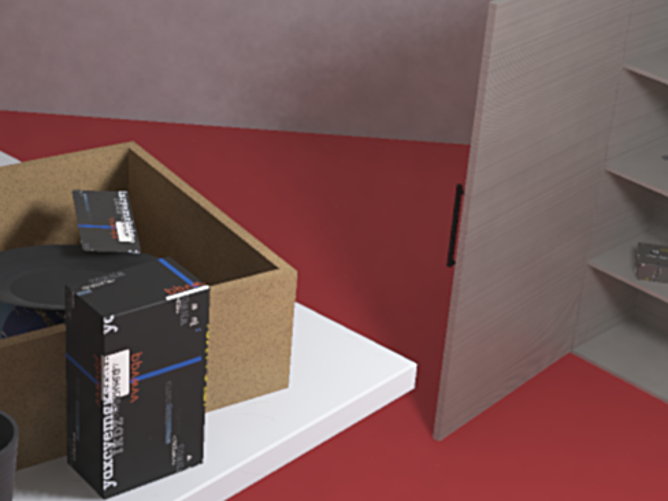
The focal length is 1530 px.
Of the card at x=106, y=221 and the spot at pixel x=112, y=494, the one farther from the camera is the card at x=106, y=221.
The camera's distance to the box at x=136, y=375 comes out to 1.18 m.
The estimated depth of the spot at pixel x=201, y=290 from the camera is 1.19 m.
